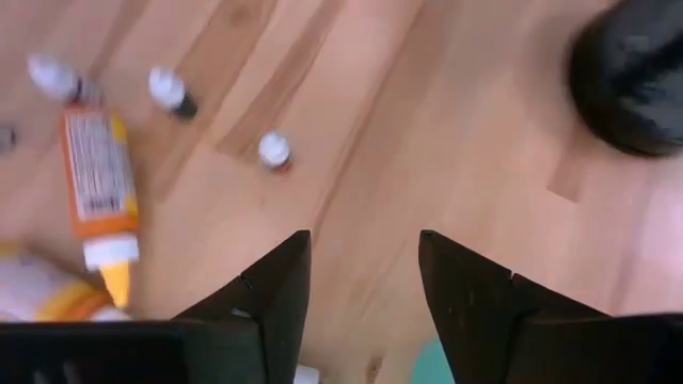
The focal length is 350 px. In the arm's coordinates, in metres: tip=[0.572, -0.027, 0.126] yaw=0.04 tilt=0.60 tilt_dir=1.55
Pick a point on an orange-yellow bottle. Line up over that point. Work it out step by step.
Orange-yellow bottle: at (96, 182)
Going straight down, the gripper lands at: (348, 264)
Offset right in the picture ≈ -0.147 m
Offset up in the picture ≈ 0.043 m
Picture right, in the arm's axes = (cos(yaw), sin(yaw)) = (cos(0.04), sin(0.04)) = (0.999, 0.040)
Picture up, in the arm's axes = (-sin(yaw), cos(yaw)) = (-0.040, 0.999)
Move = offset right · picture right + offset up · picture up = -0.147 · (0.999, 0.040) + 0.043 · (-0.040, 0.999) = (-0.149, 0.037) m
Target = tip + move = (0.572, -0.027) + (-0.149, 0.037) = (0.423, 0.010) m
Length of the move = √((-0.149)² + 0.037²) = 0.154 m
Lined up already (within 0.02 m)? 0.154 ≥ 0.02, so no
